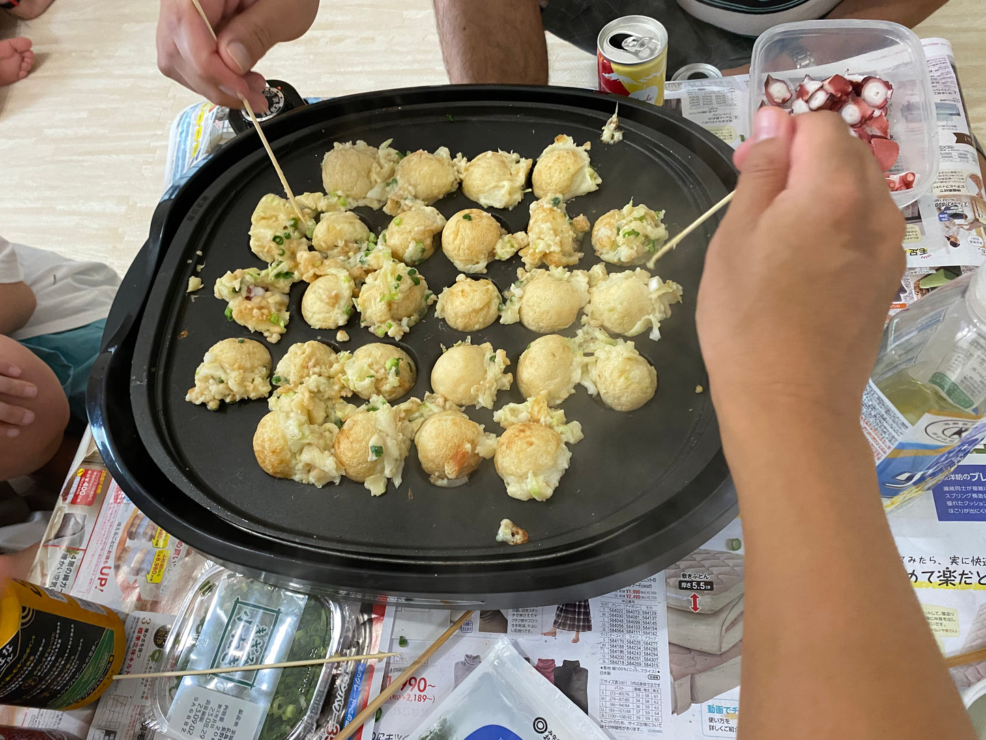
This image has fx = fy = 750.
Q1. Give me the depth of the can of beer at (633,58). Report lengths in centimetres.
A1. ~56.6 cm.

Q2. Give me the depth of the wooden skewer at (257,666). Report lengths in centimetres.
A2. ~47.0 cm.

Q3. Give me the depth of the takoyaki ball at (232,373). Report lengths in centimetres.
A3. ~51.2 cm.

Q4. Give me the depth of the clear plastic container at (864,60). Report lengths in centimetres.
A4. ~62.3 cm.

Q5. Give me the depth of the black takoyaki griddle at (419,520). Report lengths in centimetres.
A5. ~46.8 cm.

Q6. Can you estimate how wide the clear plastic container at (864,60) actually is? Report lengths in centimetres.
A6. ~14.4 cm.

